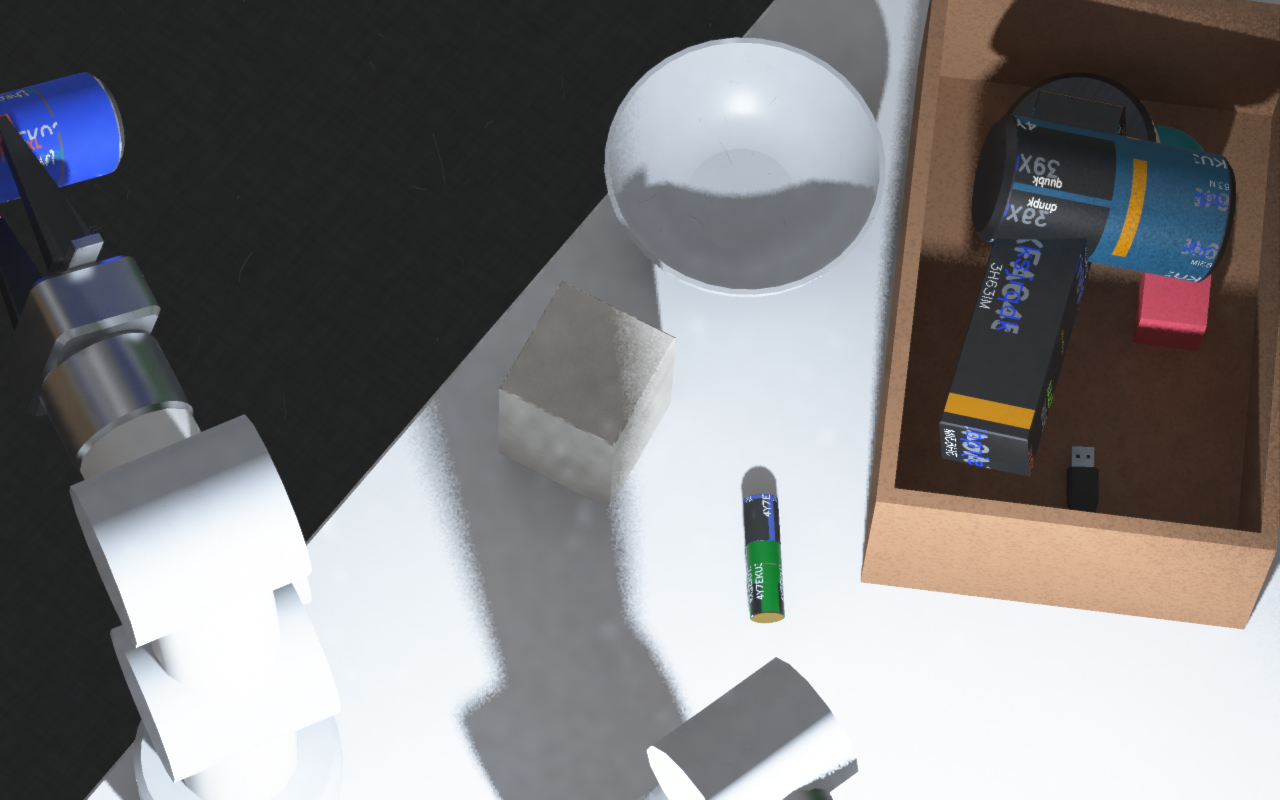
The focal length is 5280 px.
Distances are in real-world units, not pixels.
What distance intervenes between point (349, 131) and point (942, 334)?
890 millimetres

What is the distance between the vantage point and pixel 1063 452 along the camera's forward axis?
276.0 cm

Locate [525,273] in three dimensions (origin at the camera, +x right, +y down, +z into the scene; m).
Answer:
(-0.077, -0.085, 3.550)

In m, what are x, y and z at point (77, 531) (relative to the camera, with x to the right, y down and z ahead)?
(-0.370, 0.087, 3.474)

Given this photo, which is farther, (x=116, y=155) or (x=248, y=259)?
(x=248, y=259)

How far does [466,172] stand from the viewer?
11.731ft

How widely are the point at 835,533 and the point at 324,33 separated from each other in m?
0.977

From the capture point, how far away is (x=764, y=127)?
281.9cm

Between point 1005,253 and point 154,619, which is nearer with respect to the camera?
point 154,619

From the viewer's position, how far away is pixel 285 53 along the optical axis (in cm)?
360.5

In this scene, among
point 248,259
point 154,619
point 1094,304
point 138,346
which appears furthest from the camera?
point 248,259

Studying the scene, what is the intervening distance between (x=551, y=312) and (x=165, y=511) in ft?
1.182

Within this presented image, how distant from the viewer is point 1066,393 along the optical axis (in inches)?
109.16

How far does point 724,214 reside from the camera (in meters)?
2.804

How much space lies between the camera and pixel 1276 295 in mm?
2692

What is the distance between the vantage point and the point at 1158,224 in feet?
8.729

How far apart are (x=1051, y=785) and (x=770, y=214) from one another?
345mm
